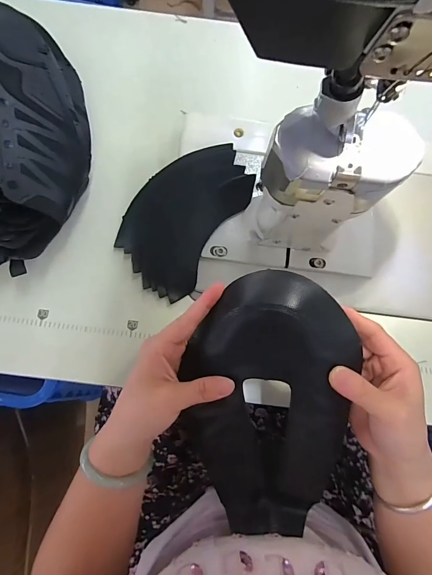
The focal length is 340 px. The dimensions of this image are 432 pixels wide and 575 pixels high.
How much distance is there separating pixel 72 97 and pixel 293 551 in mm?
503

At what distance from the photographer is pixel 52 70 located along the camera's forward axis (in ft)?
1.164

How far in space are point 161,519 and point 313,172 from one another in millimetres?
454

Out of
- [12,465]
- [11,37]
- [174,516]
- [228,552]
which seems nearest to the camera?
[228,552]

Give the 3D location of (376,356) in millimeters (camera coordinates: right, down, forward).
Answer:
(131, 56, 275)

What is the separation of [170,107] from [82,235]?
0.692 feet

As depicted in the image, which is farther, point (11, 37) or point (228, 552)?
point (11, 37)

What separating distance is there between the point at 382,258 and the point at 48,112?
1.297 feet

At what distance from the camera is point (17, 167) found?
33.3cm

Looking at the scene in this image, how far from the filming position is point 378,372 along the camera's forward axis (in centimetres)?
27.6

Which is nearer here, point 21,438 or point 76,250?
point 76,250

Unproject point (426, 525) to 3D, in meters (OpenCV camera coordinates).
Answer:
(0.180, 0.203, 0.285)

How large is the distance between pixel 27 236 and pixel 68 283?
0.218 ft

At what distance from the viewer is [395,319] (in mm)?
389

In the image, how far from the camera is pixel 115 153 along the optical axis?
17.25 inches

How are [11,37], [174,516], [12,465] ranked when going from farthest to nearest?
[12,465]
[174,516]
[11,37]

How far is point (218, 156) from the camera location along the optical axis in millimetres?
385

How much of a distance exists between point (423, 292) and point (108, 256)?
370 millimetres

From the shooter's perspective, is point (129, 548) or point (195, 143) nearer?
point (129, 548)

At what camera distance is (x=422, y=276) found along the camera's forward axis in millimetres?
393

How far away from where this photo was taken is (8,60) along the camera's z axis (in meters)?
0.321

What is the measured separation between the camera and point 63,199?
0.358 metres

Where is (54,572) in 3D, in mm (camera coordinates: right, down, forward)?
(-143, 252, 296)
